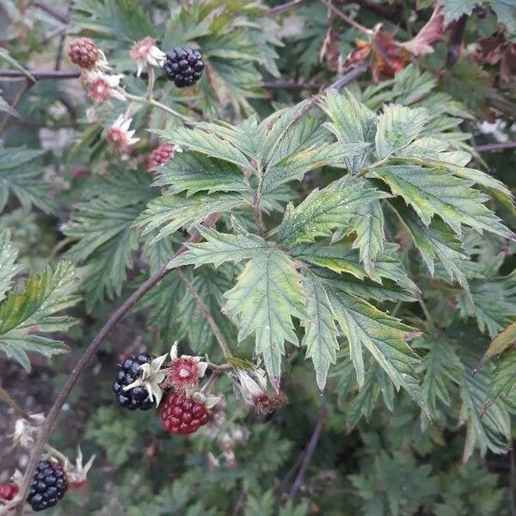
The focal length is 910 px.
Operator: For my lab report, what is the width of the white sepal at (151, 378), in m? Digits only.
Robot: 0.008
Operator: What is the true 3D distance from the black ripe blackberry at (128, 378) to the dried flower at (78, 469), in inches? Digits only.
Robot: 2.4
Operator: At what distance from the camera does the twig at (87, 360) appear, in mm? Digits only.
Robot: 326
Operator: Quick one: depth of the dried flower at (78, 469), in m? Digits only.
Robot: 0.364
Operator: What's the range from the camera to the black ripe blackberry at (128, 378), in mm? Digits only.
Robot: 327
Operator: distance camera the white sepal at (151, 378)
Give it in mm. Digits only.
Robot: 326
